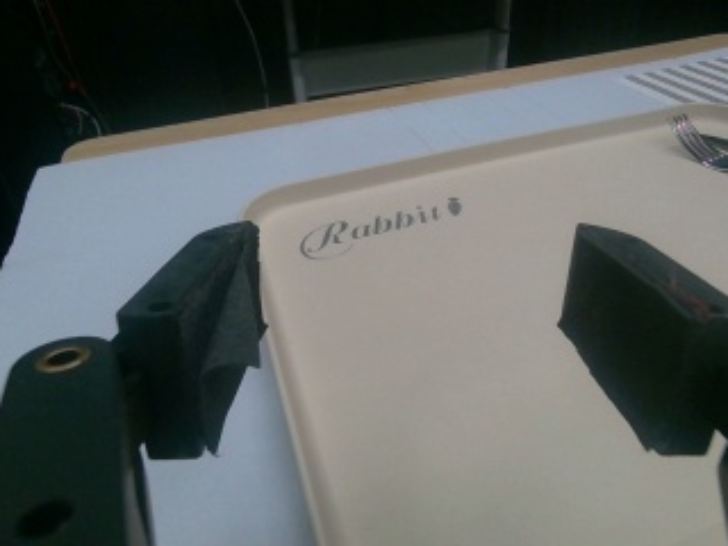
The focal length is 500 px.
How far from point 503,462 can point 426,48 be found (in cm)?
173.9

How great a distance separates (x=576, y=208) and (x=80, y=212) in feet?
1.03

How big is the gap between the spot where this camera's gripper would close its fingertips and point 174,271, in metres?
0.05

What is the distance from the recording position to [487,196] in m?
0.30

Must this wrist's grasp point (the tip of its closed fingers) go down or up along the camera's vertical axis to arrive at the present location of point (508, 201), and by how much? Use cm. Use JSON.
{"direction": "up", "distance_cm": 4.0}

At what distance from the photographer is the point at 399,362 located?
0.691ft

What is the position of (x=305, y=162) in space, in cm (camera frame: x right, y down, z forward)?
(-4.2, -8.1, 36.5)

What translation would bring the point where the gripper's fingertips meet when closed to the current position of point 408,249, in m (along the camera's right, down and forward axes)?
(0.015, -0.009, 0.163)

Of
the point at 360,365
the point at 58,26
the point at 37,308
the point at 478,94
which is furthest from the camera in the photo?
the point at 58,26

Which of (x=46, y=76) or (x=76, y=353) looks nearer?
(x=76, y=353)

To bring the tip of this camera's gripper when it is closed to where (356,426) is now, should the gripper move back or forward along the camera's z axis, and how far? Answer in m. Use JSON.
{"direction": "forward", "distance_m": 0.082}

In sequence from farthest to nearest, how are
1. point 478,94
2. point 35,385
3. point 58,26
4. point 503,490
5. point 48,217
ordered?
point 58,26, point 478,94, point 48,217, point 503,490, point 35,385

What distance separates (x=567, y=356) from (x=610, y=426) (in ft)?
0.11

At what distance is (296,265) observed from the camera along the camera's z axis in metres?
0.27

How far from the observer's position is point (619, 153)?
0.34 meters

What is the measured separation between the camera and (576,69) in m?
0.50

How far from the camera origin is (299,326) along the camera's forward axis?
23.2cm

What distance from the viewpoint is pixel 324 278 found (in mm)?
257

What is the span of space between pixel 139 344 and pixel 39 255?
272mm

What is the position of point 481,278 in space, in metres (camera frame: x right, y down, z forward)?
(0.060, 0.003, 0.248)

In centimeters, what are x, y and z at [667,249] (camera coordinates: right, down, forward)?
(16.2, -1.3, 25.5)

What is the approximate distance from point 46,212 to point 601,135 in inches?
15.36

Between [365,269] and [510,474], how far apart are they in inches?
4.96

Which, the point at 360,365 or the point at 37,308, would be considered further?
the point at 37,308

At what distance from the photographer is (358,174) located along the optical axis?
1.047 ft

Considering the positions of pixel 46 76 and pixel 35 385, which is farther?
pixel 46 76

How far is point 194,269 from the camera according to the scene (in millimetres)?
88
